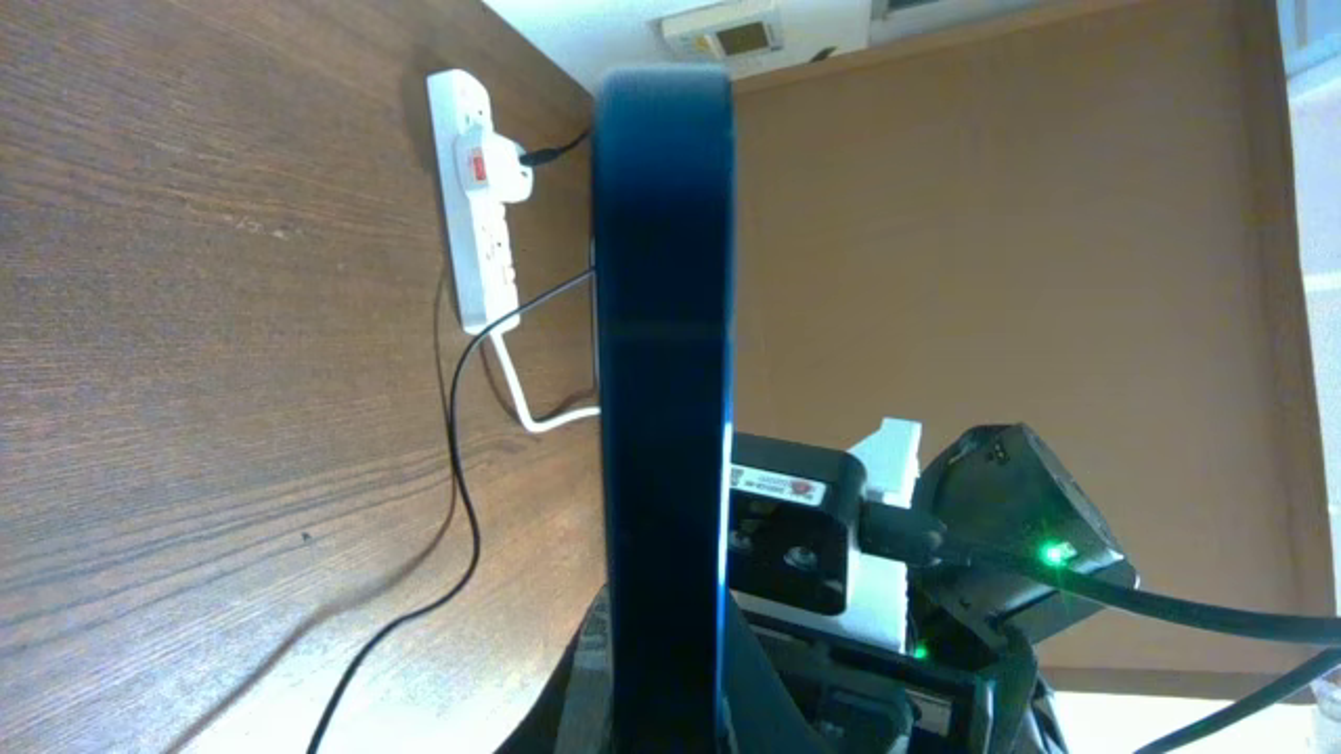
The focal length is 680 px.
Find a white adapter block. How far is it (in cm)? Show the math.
Position in the image: (487, 179)
Endpoints: (471, 75), (504, 312)
Size in pixels = √((504 - 471)² + (312 - 75)²) = 239 px
True size ≈ 18.9 cm
Distance from the camera = focal length · true size / size in pixels = 680 · 18.9 / 239 = 53.8 cm
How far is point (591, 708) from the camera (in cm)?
6.1
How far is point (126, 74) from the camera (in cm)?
30.0
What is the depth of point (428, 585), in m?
0.463
